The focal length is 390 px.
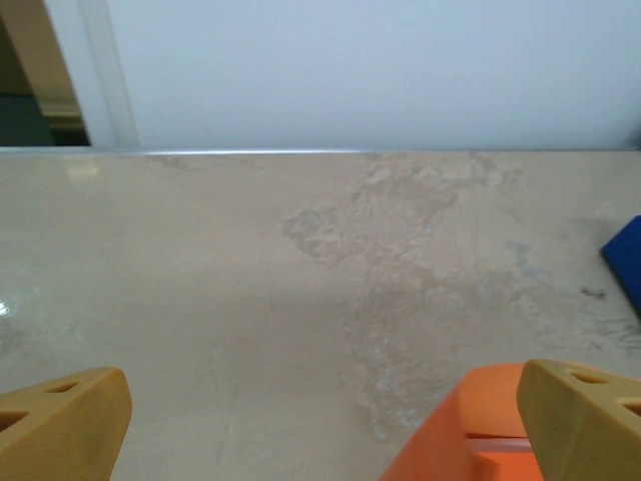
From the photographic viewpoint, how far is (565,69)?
0.612 m

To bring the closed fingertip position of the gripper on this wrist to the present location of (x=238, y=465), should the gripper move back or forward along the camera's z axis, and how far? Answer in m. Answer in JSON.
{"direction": "forward", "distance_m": 0.186}

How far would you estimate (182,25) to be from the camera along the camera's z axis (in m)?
0.461

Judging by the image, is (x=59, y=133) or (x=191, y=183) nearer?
(x=191, y=183)

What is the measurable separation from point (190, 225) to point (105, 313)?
0.412ft

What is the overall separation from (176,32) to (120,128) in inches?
6.50

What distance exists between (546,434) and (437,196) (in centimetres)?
46.2

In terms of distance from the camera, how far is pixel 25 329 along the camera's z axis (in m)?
0.326

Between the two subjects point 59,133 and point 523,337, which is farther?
point 59,133

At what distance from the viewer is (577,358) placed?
1.246 feet

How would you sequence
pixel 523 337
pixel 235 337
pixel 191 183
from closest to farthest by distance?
pixel 235 337, pixel 523 337, pixel 191 183

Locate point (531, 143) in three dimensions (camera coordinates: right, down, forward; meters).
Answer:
(0.400, -0.175, 0.721)

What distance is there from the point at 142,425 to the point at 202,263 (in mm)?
158

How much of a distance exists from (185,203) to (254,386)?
0.230m

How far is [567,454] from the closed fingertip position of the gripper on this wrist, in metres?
0.053

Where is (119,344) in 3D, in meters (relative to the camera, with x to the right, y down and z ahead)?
(-0.167, 0.090, 0.328)

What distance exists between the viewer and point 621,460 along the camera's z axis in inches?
2.51

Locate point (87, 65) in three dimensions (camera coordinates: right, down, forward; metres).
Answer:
(-0.283, -0.213, 0.477)

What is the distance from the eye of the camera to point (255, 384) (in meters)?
0.321

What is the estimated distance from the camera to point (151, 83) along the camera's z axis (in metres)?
0.508

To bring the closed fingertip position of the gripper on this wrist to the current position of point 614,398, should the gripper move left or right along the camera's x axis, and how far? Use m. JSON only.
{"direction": "right", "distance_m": 0.053}

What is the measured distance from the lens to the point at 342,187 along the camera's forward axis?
0.506 metres

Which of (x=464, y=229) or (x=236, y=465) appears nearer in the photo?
(x=236, y=465)

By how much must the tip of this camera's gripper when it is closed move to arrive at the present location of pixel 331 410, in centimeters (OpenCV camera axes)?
(1.1, 10.5, 22.1)

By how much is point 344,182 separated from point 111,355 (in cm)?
32.8

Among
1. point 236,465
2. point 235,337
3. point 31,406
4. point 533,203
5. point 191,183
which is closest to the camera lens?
point 31,406

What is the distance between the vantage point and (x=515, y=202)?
535 millimetres
